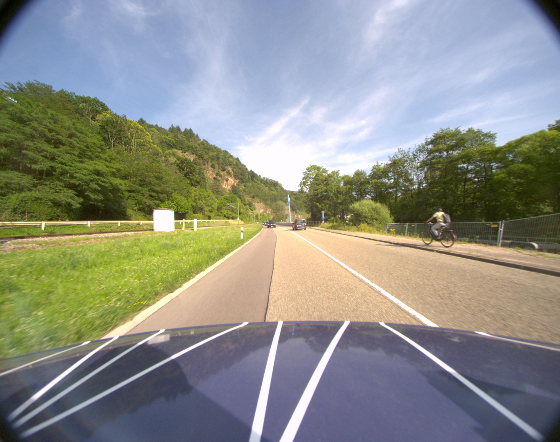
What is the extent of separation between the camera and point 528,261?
6.32 m

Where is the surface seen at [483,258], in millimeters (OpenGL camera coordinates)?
(6999, -1223, -6794)

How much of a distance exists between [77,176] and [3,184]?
4878 millimetres

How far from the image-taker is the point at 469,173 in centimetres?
2206

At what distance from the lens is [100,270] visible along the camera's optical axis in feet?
19.5

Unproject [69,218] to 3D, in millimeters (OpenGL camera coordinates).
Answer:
(-24651, 563, -22896)

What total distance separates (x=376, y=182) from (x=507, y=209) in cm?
1740

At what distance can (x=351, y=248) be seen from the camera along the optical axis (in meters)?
10.9

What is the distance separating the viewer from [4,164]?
67.3 ft

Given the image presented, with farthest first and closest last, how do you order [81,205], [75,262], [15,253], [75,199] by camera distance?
1. [81,205]
2. [75,199]
3. [15,253]
4. [75,262]

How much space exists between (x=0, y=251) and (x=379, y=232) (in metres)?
24.4

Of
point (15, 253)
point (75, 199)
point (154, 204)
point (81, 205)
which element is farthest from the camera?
point (154, 204)

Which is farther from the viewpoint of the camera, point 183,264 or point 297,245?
point 297,245

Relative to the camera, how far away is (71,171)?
814 inches

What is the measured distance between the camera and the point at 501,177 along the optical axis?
17.1 m

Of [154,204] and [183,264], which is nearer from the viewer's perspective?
[183,264]

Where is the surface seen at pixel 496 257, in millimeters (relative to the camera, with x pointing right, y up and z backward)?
(7531, -1208, -6879)

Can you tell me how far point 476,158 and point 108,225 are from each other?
41.4m

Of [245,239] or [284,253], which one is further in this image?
[245,239]

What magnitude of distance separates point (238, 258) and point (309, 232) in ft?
53.2

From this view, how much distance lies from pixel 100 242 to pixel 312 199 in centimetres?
3993

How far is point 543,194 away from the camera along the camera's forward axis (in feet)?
58.0

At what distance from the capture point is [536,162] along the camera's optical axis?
16.6m
